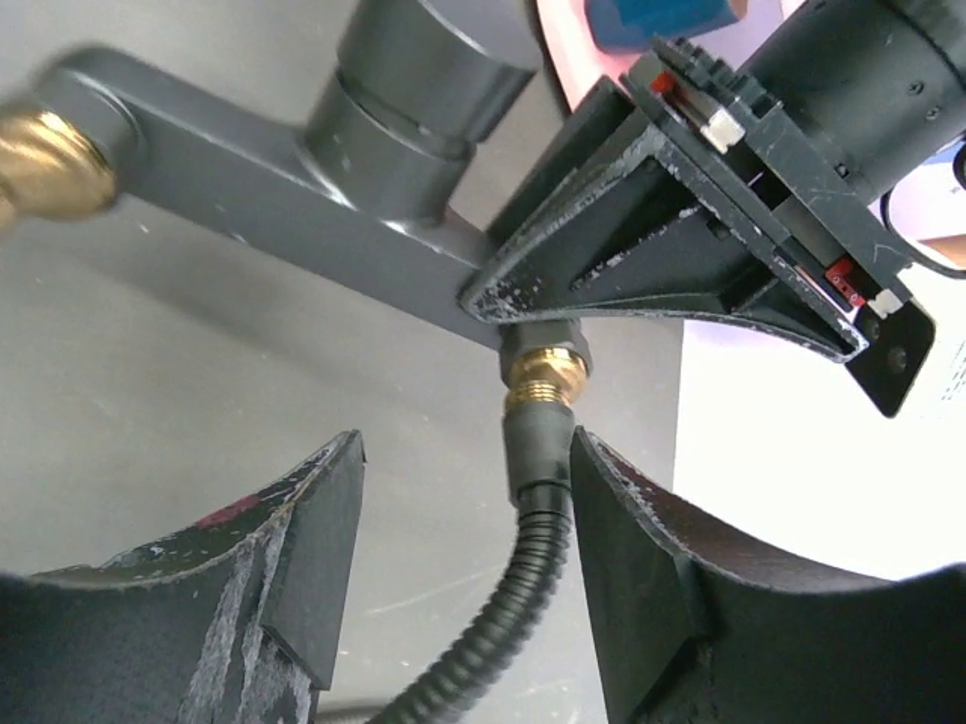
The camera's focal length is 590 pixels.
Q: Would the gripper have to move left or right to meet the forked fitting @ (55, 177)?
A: left
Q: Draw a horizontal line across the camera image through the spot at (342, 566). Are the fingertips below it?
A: no
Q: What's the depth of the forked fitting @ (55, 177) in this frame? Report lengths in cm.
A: 13.7
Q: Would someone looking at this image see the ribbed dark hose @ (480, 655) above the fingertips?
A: no
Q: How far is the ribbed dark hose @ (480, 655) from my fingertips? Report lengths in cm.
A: 4.8
